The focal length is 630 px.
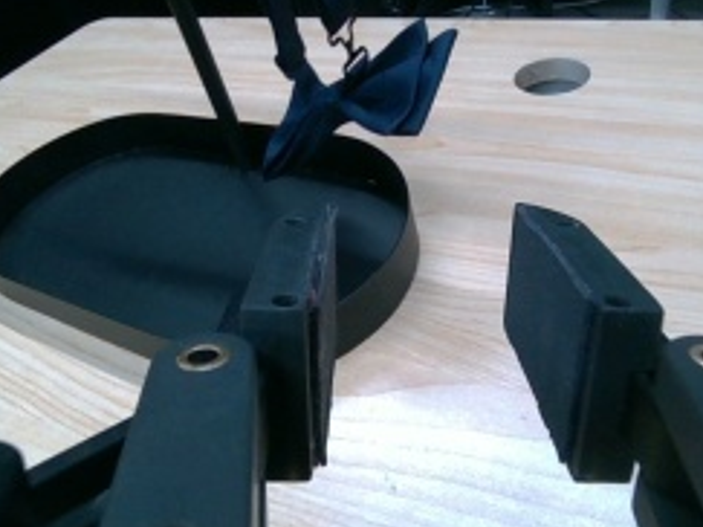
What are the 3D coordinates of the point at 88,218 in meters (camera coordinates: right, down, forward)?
(-0.171, -0.029, 0.413)

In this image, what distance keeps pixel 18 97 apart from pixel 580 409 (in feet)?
2.136

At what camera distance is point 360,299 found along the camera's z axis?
270 mm

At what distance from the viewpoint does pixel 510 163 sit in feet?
1.165

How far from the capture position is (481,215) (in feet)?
1.082

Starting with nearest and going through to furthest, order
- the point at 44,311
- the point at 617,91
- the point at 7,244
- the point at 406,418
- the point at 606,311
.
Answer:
the point at 606,311, the point at 406,418, the point at 44,311, the point at 617,91, the point at 7,244

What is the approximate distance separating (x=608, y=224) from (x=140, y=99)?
403mm

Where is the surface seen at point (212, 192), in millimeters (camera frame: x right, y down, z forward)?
(-87, -45, 399)

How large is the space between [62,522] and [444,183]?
0.312 meters

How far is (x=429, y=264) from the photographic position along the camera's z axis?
0.311 m

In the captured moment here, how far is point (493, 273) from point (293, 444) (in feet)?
0.766

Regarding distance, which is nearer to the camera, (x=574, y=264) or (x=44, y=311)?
(x=574, y=264)

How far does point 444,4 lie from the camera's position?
6.182 ft

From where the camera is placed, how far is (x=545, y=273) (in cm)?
8.8

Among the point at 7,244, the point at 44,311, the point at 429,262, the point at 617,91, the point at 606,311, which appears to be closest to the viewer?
the point at 606,311

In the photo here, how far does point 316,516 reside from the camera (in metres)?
0.234

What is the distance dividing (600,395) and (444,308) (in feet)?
0.705

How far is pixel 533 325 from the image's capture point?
0.093 meters

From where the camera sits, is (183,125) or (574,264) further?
(183,125)

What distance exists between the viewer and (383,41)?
0.508 m

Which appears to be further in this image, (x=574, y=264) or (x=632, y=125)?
(x=632, y=125)

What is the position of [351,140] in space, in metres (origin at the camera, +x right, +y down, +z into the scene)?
(0.000, -0.070, 0.354)

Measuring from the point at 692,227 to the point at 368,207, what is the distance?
0.164 meters
